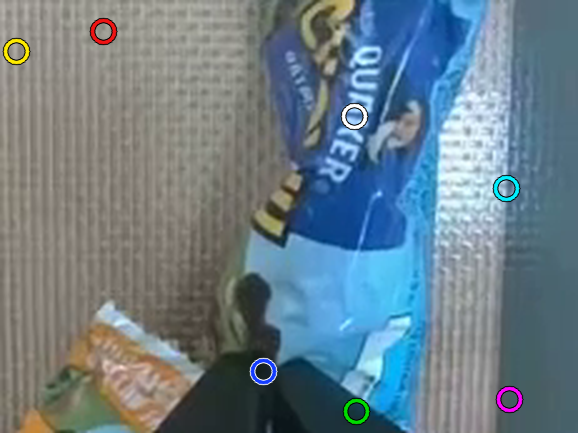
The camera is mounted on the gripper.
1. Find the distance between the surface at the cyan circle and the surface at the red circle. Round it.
Approx. 0.07 m
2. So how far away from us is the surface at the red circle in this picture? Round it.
Approx. 0.12 m
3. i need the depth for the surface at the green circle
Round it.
Approx. 0.09 m
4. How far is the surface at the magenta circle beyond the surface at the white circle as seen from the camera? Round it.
Approx. 0.03 m
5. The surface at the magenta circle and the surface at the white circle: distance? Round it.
Approx. 0.06 m
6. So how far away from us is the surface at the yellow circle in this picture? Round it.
Approx. 0.12 m
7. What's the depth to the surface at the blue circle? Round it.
Approx. 0.10 m
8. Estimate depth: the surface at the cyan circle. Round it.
Approx. 0.13 m
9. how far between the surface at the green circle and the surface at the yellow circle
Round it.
Approx. 0.08 m
